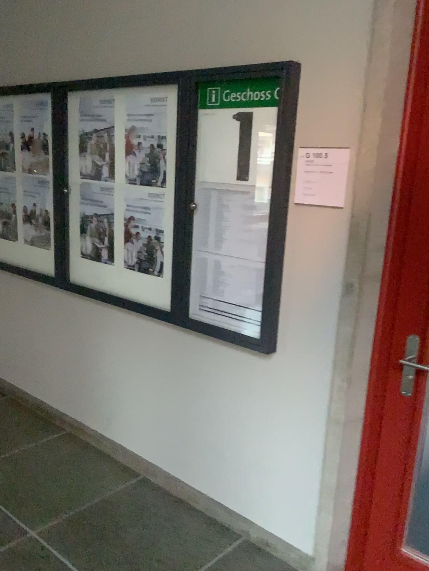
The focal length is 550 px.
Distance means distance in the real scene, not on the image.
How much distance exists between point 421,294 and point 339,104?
0.73m

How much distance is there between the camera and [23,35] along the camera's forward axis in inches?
125

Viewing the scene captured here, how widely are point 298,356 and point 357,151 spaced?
32.4 inches

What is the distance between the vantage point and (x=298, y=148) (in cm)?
205

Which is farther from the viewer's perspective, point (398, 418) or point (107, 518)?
point (107, 518)

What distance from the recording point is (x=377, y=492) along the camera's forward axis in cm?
209

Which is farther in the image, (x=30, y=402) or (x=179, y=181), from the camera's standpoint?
(x=30, y=402)

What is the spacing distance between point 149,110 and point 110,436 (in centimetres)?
178

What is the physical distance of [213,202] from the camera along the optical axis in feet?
7.81

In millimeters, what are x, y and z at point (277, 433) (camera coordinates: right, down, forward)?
(266, 625, 2300)

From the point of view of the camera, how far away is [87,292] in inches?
121

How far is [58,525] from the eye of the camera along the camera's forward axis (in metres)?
2.44

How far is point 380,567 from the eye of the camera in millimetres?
2119

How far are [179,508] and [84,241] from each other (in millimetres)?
1484

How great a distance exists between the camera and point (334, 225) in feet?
6.63

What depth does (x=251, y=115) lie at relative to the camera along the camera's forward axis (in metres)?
2.18

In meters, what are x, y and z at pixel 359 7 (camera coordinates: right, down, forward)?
(0.49, -0.94, 1.83)

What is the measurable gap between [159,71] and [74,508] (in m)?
2.06

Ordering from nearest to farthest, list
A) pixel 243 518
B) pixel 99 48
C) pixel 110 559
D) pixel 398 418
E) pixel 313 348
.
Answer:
pixel 398 418 → pixel 313 348 → pixel 110 559 → pixel 243 518 → pixel 99 48

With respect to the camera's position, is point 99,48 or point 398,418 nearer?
point 398,418

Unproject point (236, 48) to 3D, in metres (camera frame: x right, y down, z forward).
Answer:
(0.09, -0.96, 2.19)

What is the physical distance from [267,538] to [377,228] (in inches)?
56.3

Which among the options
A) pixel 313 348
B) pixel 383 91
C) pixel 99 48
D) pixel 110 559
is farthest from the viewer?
pixel 99 48
